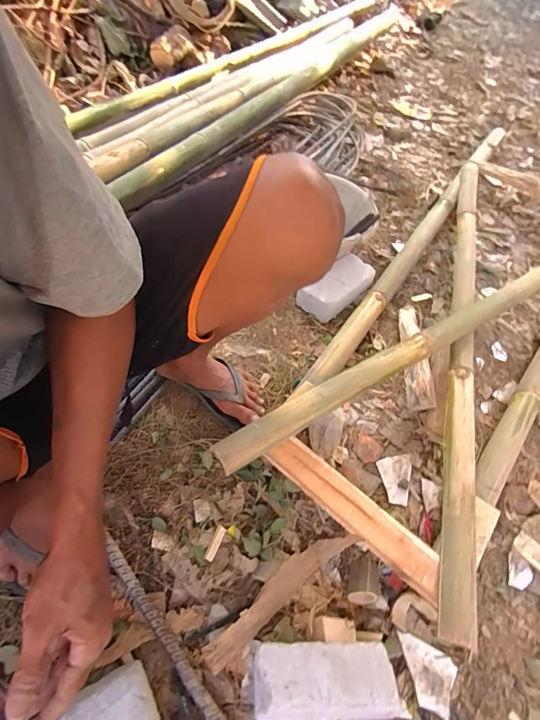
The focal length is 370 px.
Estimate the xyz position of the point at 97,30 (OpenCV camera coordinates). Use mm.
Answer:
(-647, -1225, 1411)

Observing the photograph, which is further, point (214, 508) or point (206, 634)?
point (214, 508)

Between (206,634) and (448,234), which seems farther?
(448,234)

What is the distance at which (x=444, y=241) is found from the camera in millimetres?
1255

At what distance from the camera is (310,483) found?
2.019 feet

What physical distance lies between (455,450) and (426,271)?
0.652m

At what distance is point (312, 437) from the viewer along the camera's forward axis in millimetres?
756

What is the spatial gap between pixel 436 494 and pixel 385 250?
0.760 metres

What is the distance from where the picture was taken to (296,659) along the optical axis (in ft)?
1.514

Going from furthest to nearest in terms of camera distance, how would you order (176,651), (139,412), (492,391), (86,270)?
(492,391) > (139,412) > (176,651) > (86,270)

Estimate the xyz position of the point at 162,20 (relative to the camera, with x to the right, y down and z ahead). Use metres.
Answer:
(-0.449, -1.399, 1.577)

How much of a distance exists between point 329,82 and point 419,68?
2.327 ft

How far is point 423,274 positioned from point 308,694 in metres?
1.055

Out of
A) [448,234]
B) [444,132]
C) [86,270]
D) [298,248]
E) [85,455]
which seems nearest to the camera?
[86,270]

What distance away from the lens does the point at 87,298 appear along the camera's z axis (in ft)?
0.781

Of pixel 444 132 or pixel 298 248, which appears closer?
pixel 298 248

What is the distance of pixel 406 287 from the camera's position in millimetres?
1095

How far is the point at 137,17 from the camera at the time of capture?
1.512 m

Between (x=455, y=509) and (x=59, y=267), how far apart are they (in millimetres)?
657

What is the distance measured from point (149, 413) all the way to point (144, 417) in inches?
0.45

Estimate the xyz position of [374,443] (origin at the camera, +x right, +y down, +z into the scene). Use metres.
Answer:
(0.216, 0.176, 0.764)

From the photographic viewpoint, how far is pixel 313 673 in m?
0.449

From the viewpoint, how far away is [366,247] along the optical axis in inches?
46.01
